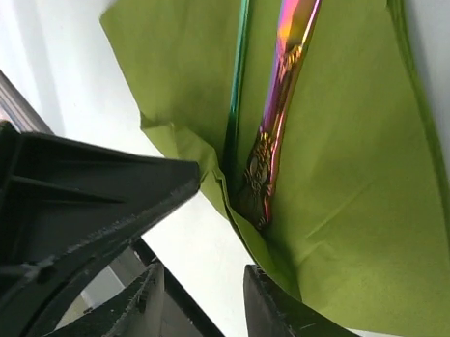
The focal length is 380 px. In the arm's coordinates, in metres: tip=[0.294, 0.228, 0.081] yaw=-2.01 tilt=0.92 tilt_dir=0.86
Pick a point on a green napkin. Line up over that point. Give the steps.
Green napkin: pixel (358, 242)
Spot straight below the gripper: (309, 208)
Offset right in the image ≈ 0.028 m
Offset up in the image ≈ -0.002 m
Image right, in the arm's axes = (cos(yaw), sin(yaw)) = (cos(-2.01), sin(-2.01)) = (-0.425, -0.905)
Image up, in the arm's axes = (-sin(yaw), cos(yaw)) = (0.905, -0.425)
Move = offset right * image right + offset up * image up = 0.028 * (-0.425, -0.905) + (-0.002) * (0.905, -0.425) = (-0.014, -0.024) m
Goal = tip + move = (0.294, 0.228) + (-0.014, -0.024) = (0.280, 0.204) m
Length of the move = sqrt((-0.014)^2 + (-0.024)^2) = 0.028 m
Lined up already (within 0.02 m)? 0.028 >= 0.02, so no
